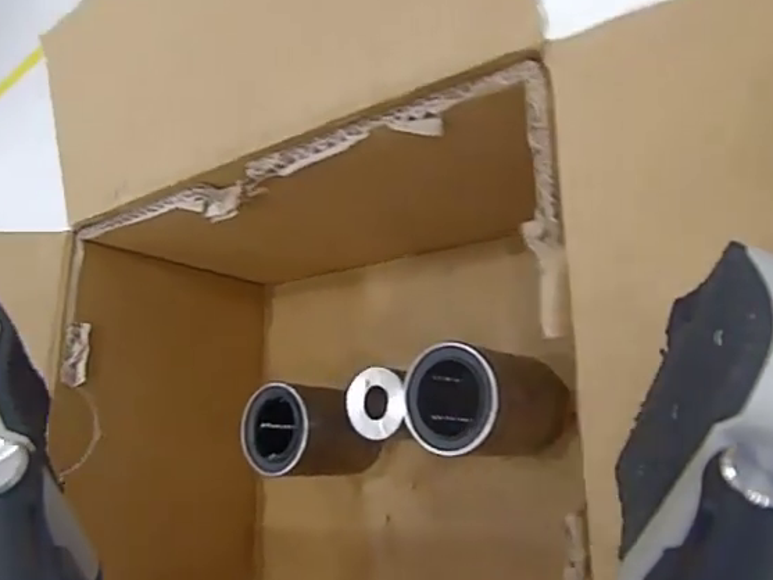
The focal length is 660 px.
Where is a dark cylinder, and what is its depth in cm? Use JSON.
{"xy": [494, 403], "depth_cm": 28.1}
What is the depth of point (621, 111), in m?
0.18
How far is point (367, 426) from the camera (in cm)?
34.6
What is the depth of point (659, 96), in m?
0.17
